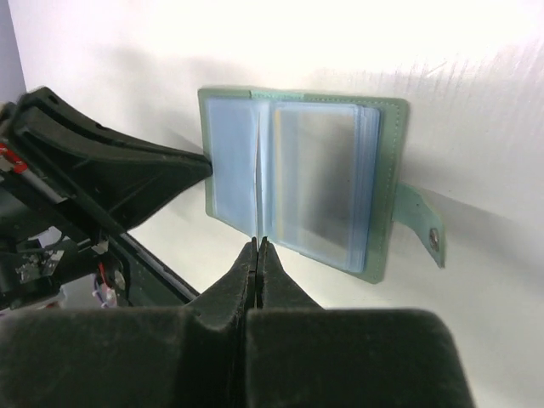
Tell me the distance from the viewpoint to the surface at (x=401, y=193). In cm, please. Just the number.
17.0
How much distance separates the camera from the surface at (x=65, y=154) in cm? Just the number.
20.8
Which is closer to the camera if you compare the surface at (x=200, y=206) and the surface at (x=241, y=133)?
surface at (x=241, y=133)
Could you estimate how far the surface at (x=10, y=193) is from the camera in cm? Just the number.
19.7
nearer the camera? the surface at (x=201, y=201) or the surface at (x=344, y=310)
surface at (x=344, y=310)
